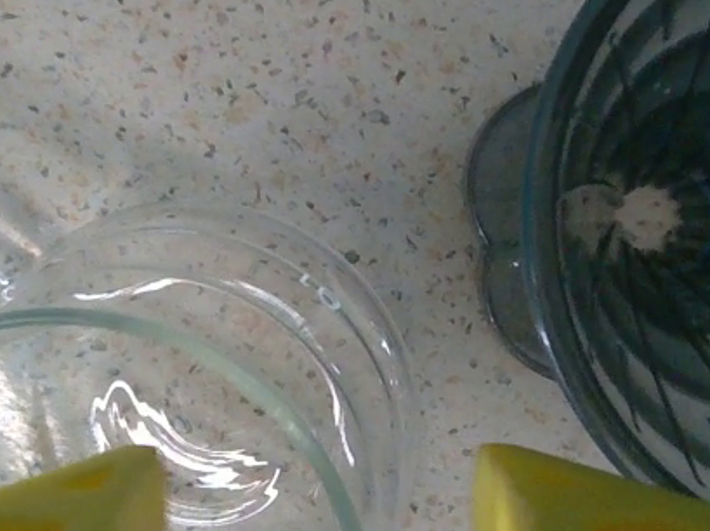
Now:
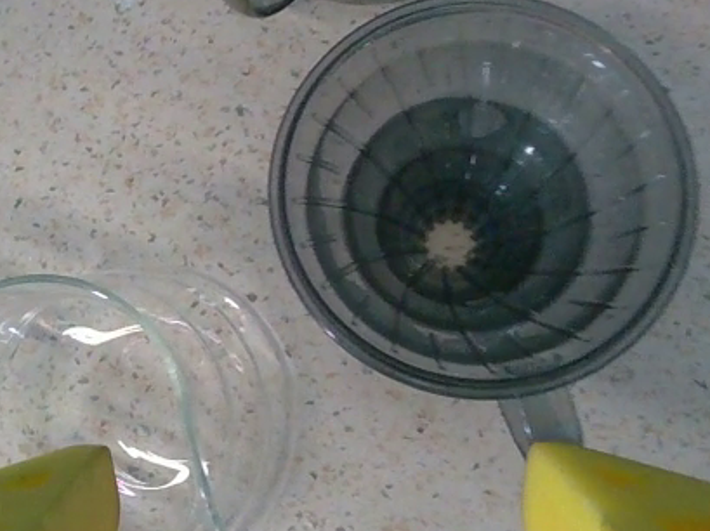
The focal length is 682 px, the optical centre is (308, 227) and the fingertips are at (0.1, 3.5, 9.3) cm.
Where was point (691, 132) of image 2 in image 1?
out of view
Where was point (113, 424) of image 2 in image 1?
[140, 412]
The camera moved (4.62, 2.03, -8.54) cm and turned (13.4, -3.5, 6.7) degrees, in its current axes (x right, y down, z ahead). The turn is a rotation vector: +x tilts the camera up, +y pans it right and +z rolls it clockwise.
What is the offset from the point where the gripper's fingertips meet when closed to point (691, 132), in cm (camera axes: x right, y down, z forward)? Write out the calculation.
In image 1: out of view, so can't triangulate
Depth ≈ 24.9 cm
Right of the camera ≈ 14.2 cm
Down from the camera ≈ -3.5 cm
Offset = (right, down, depth) - fingertips = (14.2, -3.5, 24.9) - (0.1, 3.5, 9.3) = (14.1, -7.0, 15.6) cm
Between the fingers? no
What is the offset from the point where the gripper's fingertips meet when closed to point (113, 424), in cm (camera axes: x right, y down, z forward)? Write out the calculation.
In image 1: (140, 412)
Lens distortion: small
With the camera's turn undone = (140, 412) rotated by (-13.4, 3.5, -6.7) degrees = (203, 613)
Parallax in y = 613 - 424 = 189 px
Pixels from centre = 613 - 227 = 386 px
Depth = (focal length × move down - pixels from centre × move ahead) / parallax = (682 × 2.03 - 386 × (-8.54)) / 189 = (1384.46 - (-3296.44)) / 189 = 4680.9 / 189 = 24.8 cm
Right of the camera = (x - centre x) × depth / focal length = (113 - 308) × 24.8 / 682 = -7.1 cm
Down from the camera = (y - centre y) × depth / focal length = (424 - 227) × 24.8 / 682 = 7.2 cm
Offset = (right, down, depth) - fingertips = (-7.1, 7.2, 24.8) - (0.1, 3.5, 9.3) = (-7.2, 3.7, 15.5) cm
Between the fingers? no
